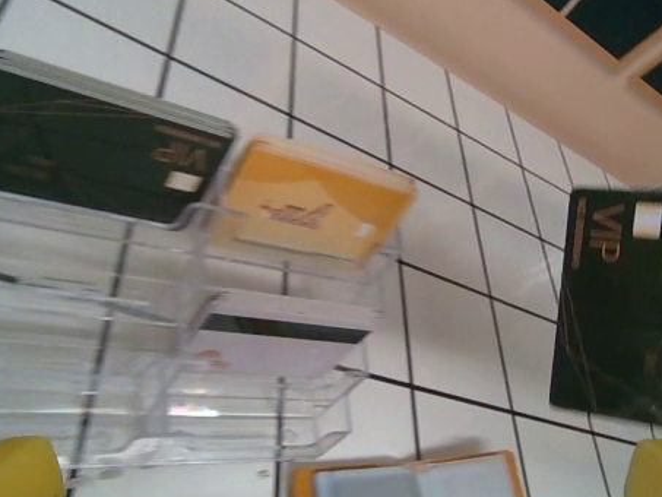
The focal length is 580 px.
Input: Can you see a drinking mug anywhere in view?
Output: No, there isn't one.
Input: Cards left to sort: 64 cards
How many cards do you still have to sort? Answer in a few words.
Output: 64 cards
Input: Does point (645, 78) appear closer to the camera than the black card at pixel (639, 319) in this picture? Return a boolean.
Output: False
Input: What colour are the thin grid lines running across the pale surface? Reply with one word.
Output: Black
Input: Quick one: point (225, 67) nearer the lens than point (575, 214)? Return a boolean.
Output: False
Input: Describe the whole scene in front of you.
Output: I'm looking at a white surface marked with a dark grid, where a clear plastic tiered holder contains stacks of black, yellow-orange and pale cards. A separate black card marked VIP is at the right, and part of an orange-edged object is at the bottom. Yellow tips, probably my gripper's, show at the lower corners.
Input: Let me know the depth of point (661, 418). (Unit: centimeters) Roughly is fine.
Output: 20 centimeters.
